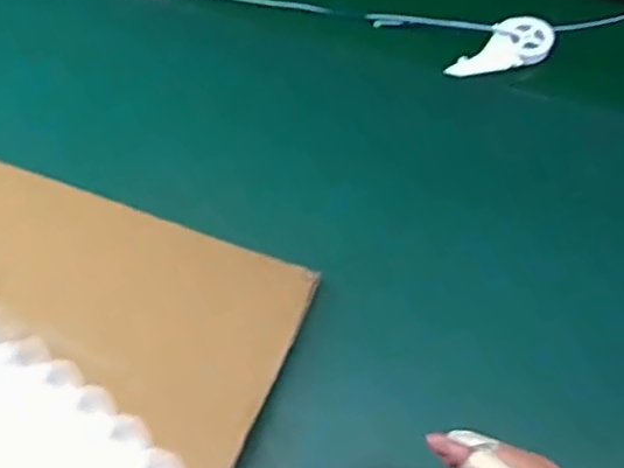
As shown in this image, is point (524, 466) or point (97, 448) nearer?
point (97, 448)

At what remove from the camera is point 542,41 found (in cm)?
61.8

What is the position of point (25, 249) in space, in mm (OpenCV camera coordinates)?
(-217, 11, 513)

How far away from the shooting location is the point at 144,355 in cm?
46.2

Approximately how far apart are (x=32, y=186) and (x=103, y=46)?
173mm

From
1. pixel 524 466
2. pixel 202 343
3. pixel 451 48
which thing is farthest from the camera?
pixel 451 48

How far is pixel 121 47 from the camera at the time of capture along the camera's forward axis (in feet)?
2.118

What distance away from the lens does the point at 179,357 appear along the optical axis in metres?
0.461

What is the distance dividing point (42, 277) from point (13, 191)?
8.9cm

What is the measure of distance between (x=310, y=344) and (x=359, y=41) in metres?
0.284

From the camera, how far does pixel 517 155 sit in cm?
64.6

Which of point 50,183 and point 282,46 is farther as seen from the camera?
point 282,46

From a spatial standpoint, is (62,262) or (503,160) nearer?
(62,262)

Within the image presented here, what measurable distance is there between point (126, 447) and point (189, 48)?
50.9 cm

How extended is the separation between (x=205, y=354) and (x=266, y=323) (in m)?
0.046

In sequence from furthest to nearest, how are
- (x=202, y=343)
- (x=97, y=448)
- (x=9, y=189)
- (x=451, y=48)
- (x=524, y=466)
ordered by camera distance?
(x=451, y=48), (x=9, y=189), (x=202, y=343), (x=524, y=466), (x=97, y=448)

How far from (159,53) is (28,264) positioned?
0.811ft

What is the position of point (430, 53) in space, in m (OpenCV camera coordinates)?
(0.100, -0.154, 0.622)

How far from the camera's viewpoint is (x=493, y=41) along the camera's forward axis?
0.623m

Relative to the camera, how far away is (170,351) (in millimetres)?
463

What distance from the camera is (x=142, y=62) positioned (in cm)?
64.6

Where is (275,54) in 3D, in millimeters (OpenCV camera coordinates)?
(-34, -162, 643)

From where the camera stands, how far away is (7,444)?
0.198m
